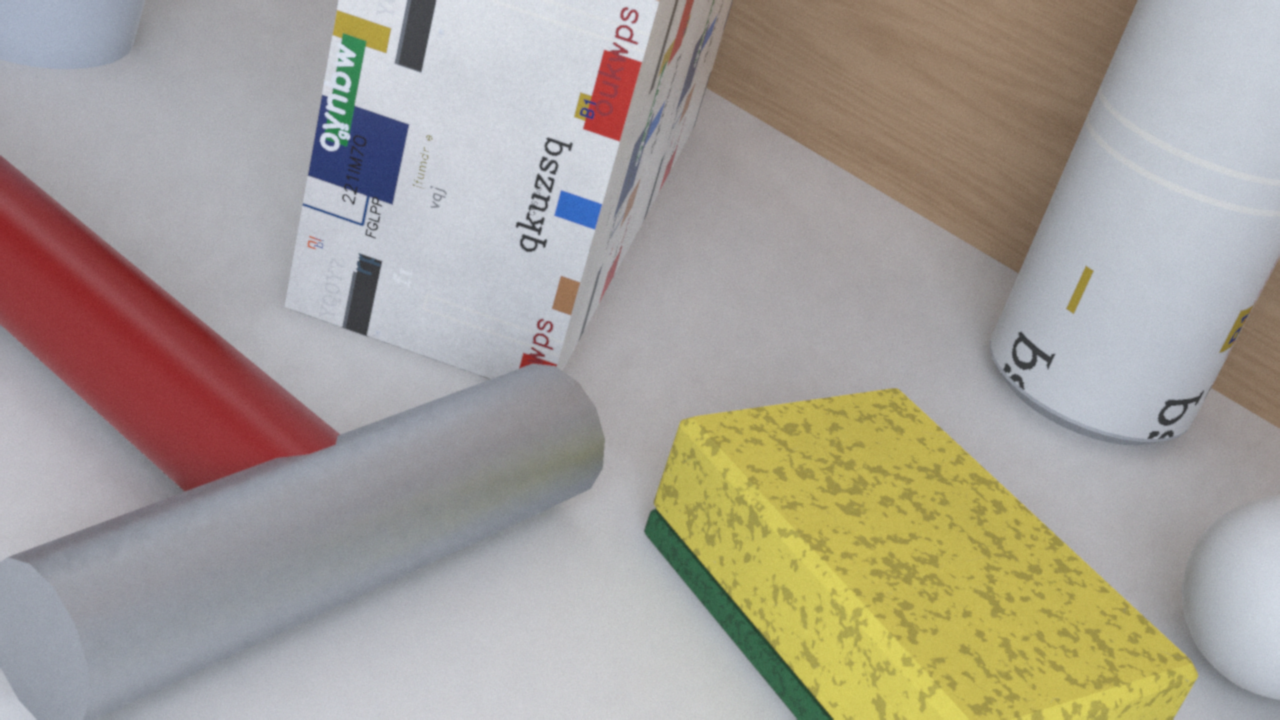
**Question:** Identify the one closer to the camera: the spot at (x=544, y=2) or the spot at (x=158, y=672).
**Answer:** The spot at (x=158, y=672) is nearer.

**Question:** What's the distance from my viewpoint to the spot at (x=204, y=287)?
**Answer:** Close to 14.0 inches.

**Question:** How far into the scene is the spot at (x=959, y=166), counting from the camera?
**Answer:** Roughly 18.7 inches.

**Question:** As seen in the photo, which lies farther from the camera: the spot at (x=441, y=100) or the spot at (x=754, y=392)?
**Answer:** The spot at (x=754, y=392), by depth.

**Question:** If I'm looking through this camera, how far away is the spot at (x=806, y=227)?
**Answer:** The spot at (x=806, y=227) sits about 18.1 inches away.

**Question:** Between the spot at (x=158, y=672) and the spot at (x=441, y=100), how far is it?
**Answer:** Around 5.1 inches.

